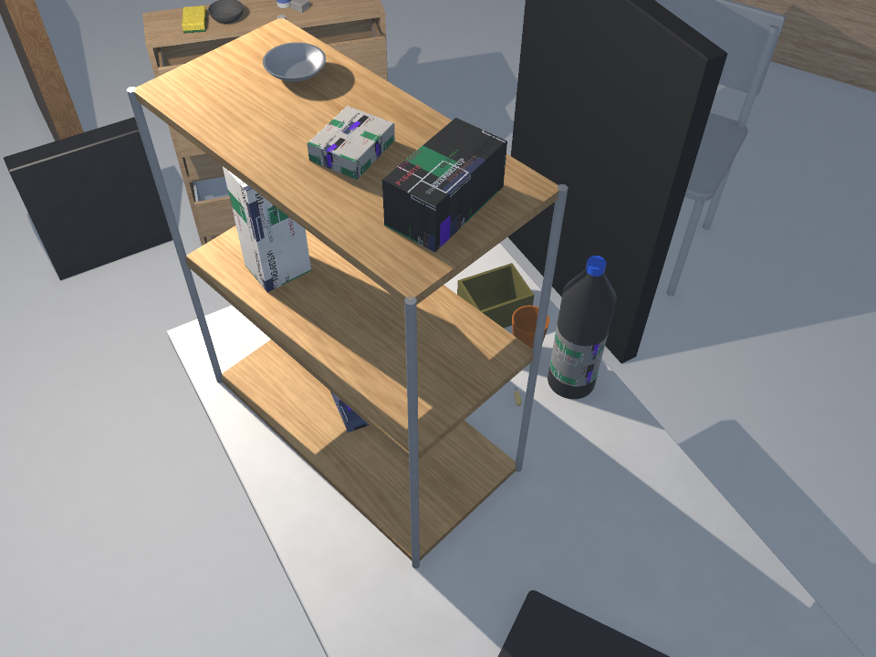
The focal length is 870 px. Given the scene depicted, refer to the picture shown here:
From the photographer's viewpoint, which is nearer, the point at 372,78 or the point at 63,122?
the point at 372,78

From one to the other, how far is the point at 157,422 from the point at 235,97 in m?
1.74

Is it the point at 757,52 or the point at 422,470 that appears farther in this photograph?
the point at 757,52

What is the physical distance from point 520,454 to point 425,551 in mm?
222

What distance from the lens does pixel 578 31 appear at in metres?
2.32

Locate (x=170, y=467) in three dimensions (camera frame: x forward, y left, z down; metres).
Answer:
(2.546, 0.781, 0.406)

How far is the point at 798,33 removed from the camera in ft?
12.35

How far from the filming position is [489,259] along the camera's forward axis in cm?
181.0

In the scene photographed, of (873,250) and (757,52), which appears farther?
(873,250)

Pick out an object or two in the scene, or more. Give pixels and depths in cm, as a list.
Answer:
- bottle (581,331): 144.0 cm
- box (351,141): 101.5 cm

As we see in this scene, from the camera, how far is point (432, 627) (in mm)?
1315

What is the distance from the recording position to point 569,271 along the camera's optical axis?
286.5cm

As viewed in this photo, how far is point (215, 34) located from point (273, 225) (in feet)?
4.90

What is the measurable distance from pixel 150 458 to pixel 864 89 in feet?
10.74

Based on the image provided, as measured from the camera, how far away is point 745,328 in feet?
9.54

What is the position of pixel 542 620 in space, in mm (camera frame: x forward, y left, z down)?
(1311, -157, 439)

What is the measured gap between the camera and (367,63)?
2.57m

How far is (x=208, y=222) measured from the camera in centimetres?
285.6
